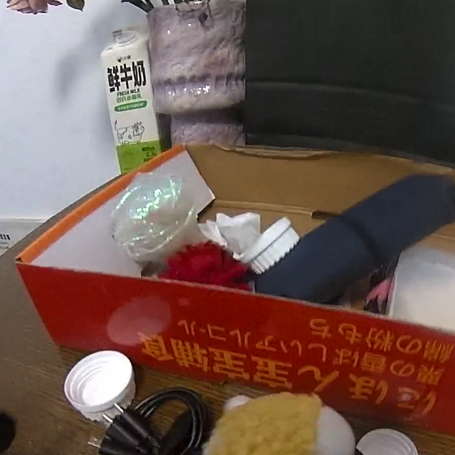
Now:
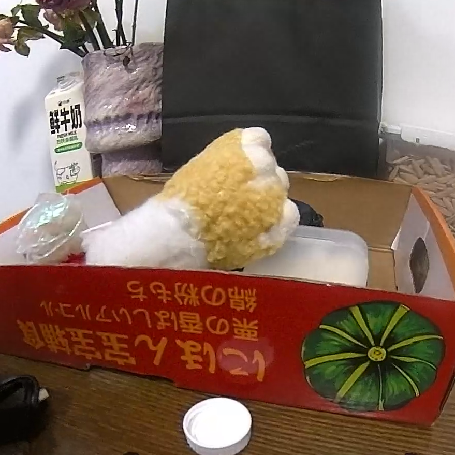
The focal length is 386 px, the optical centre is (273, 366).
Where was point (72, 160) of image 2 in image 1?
[135, 119]
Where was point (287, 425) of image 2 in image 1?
[441, 454]
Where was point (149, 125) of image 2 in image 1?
[229, 87]
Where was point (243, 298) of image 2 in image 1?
[438, 350]
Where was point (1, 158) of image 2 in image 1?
[45, 114]
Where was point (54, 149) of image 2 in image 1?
[113, 108]
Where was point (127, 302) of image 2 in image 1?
[303, 336]
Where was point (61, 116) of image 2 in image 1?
[122, 72]
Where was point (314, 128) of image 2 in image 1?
[416, 110]
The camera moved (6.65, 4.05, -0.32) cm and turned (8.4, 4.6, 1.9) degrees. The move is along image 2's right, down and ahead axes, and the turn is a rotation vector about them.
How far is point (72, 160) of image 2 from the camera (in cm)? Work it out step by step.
Same point in image 1: (135, 119)
Lens distortion: too large to triangulate
Estimated depth ~ 46.8 cm
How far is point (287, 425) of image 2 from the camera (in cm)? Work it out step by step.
Same point in image 1: (441, 454)
Lens distortion: too large to triangulate
Estimated depth ~ 18.1 cm
